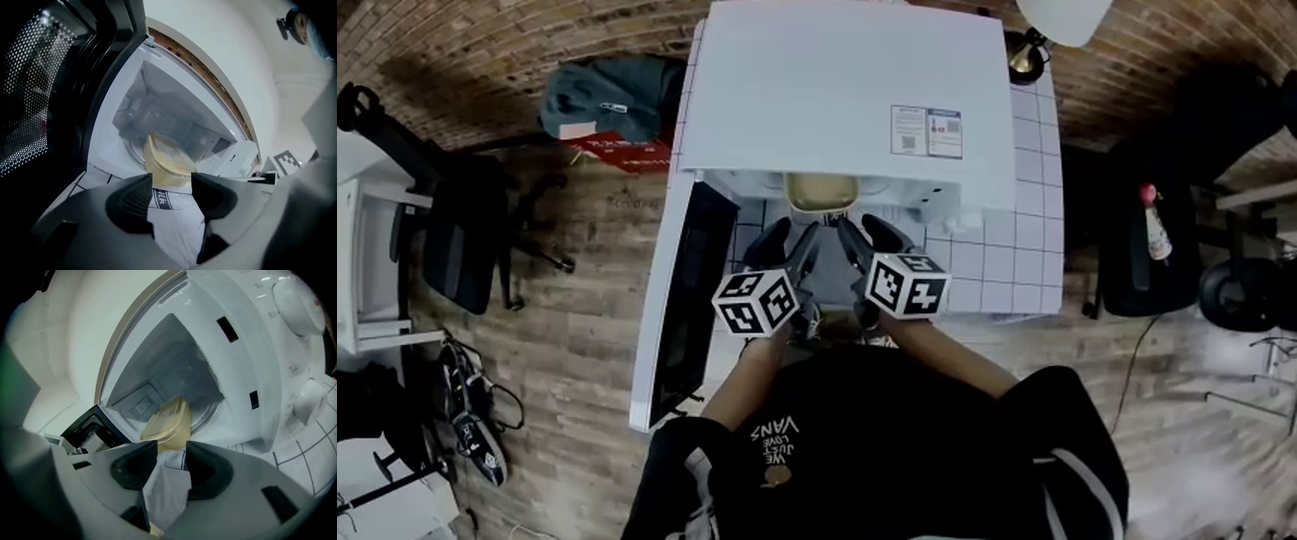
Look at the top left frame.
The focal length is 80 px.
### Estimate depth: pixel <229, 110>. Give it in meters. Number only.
0.138

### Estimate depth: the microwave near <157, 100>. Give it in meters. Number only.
0.358

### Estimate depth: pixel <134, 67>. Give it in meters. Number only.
0.087

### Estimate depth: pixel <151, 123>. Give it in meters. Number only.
0.388

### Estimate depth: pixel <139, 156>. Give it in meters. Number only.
0.177

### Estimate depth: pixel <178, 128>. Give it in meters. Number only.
0.426

